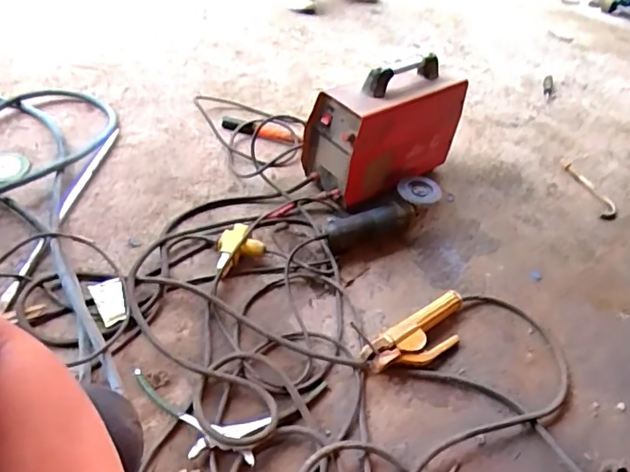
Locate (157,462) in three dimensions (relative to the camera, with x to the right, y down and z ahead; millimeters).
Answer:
(-227, 325, 762)

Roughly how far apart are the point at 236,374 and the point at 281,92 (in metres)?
0.92

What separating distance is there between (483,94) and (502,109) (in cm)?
8.7

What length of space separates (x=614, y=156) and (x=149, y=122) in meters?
1.25

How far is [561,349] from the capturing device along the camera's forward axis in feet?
3.21

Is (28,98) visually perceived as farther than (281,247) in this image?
Yes

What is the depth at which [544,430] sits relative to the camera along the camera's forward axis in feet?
2.79

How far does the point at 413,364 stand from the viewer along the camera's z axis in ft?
2.98

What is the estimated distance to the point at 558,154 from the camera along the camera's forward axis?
1430 mm

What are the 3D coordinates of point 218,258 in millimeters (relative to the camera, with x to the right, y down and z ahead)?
(-184, 44, 1016)

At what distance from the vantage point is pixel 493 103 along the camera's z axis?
62.46 inches

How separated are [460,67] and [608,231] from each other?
774 mm

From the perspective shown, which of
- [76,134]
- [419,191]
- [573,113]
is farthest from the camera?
[573,113]

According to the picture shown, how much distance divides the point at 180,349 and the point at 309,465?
301 mm

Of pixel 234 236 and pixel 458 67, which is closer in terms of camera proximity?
pixel 234 236

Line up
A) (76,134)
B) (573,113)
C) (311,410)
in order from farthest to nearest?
(573,113), (76,134), (311,410)

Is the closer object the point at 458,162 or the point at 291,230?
the point at 291,230

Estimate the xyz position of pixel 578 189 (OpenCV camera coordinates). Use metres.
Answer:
(0.664, -0.116, 1.318)

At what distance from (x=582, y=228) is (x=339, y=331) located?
66.6 cm

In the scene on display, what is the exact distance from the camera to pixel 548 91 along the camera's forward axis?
64.84 inches

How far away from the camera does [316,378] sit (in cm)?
88.7

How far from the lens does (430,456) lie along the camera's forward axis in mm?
795

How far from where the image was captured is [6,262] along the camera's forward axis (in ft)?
3.20
